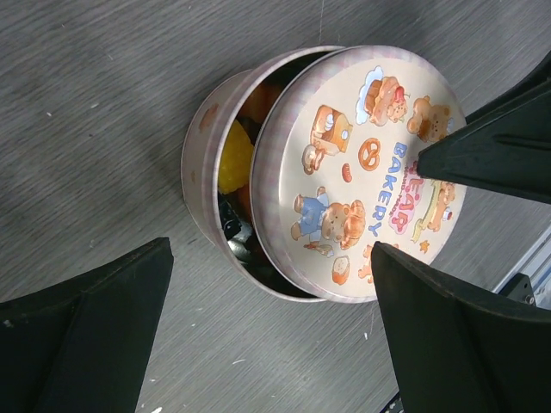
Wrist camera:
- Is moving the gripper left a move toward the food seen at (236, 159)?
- Yes.
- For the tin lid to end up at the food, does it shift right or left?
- Left.
